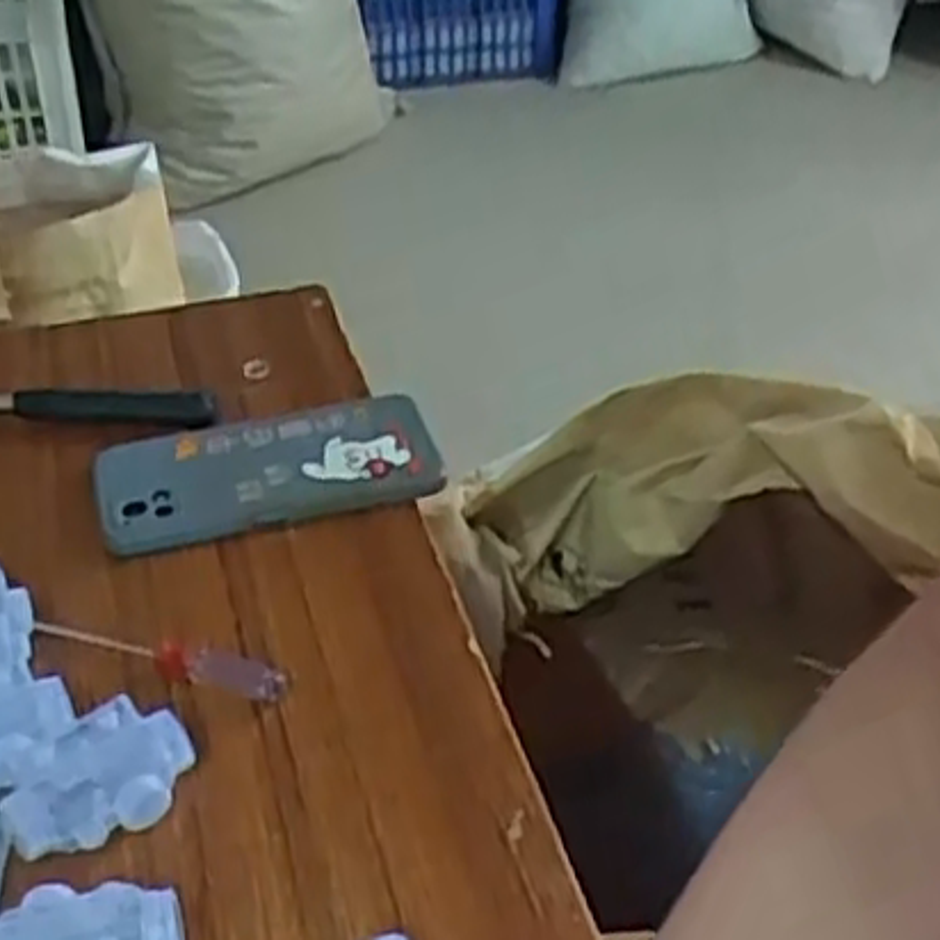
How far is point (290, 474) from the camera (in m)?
0.673
